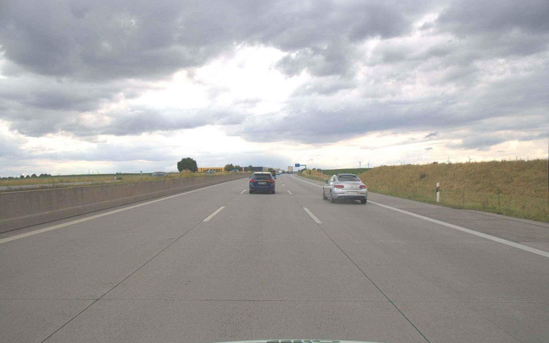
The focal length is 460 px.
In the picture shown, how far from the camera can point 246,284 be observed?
6316mm

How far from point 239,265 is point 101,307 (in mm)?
2770

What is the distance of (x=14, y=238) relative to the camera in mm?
10255

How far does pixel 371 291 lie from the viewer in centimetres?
598

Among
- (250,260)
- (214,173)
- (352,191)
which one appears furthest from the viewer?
(214,173)

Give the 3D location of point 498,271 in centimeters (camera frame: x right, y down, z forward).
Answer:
(344, 154, 721)

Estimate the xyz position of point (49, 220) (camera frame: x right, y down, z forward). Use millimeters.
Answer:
(-6617, 1414, 13283)

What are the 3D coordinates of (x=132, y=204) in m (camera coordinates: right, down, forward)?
(-6.62, 1.53, 20.84)

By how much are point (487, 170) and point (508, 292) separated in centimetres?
6621

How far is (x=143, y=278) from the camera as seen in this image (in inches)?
261

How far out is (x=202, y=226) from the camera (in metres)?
12.8

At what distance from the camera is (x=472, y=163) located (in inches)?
2998

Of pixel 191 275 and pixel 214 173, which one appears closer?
pixel 191 275

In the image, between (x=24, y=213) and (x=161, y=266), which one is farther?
(x=24, y=213)

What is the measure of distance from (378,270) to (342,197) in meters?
13.9

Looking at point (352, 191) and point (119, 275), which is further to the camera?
point (352, 191)

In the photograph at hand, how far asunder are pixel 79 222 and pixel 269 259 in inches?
313

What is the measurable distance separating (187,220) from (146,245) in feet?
15.7

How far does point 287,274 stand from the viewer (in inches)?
273

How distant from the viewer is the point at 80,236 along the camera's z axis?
10.7m

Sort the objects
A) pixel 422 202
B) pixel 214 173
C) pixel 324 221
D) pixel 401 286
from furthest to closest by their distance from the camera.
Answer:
1. pixel 214 173
2. pixel 422 202
3. pixel 324 221
4. pixel 401 286

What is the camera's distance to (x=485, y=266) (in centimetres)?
769

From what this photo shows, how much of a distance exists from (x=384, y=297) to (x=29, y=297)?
4291mm
